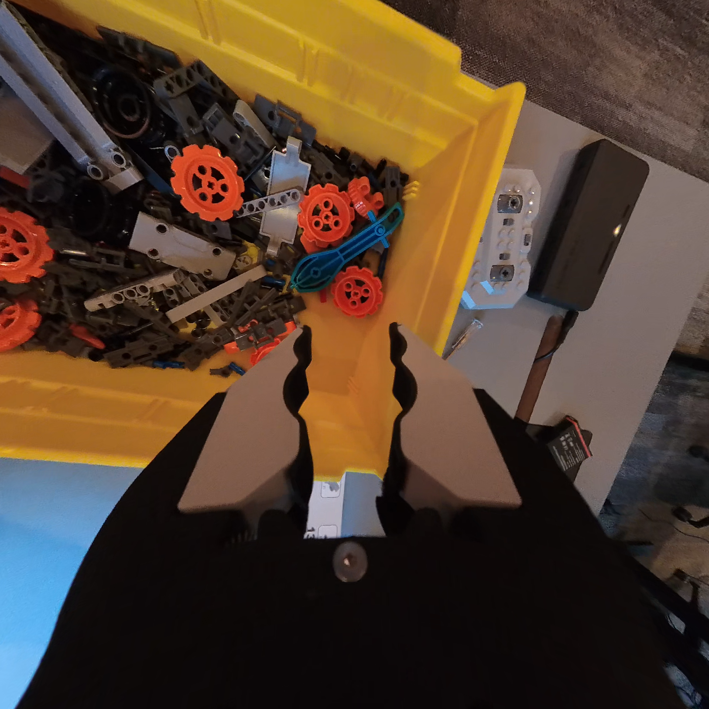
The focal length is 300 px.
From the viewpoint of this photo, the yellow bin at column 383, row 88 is 14.8 centimeters away.
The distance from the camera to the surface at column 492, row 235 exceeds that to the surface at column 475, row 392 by 12.4 centimeters.
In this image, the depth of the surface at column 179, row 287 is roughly 20.7 centimeters.
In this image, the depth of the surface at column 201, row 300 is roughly 19.8 centimeters.
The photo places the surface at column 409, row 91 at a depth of 14.7 centimeters.
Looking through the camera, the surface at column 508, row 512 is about 6.1 centimeters away.
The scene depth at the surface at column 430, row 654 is 4.1 centimeters.
